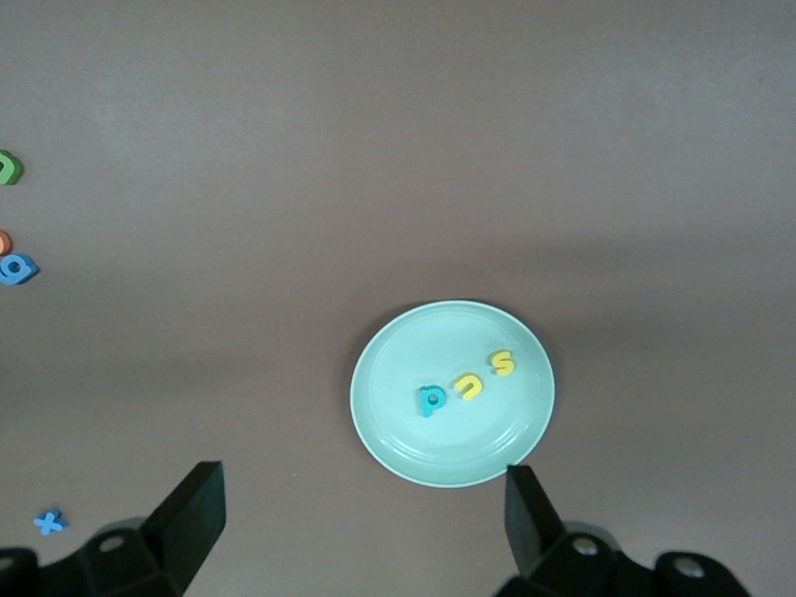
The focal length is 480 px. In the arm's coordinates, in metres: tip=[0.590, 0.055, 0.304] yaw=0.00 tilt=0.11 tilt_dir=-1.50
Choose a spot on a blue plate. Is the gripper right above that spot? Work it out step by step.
Blue plate: at (438, 440)
Where the gripper would land: (383, 290)
Error right in the picture: about 0.054 m
Error up in the picture: about -0.161 m
Picture right, in the arm's axes = (cos(yaw), sin(yaw)) = (cos(0.00), sin(0.00)) = (1.000, 0.000)
Picture up, in the arm's axes = (-sin(yaw), cos(yaw)) = (0.000, 1.000)
Move = error right * picture right + error up * picture up = 0.054 * (1.000, 0.000) + (-0.161) * (0.000, 1.000) = (0.054, -0.161) m
Goal = tip + move = (0.590, 0.055) + (0.054, -0.161) = (0.644, -0.106) m
Length of the move = sqrt(0.054^2 + (-0.161)^2) = 0.170 m
Lined up (within 0.02 m)? 0.170 >= 0.02, so no
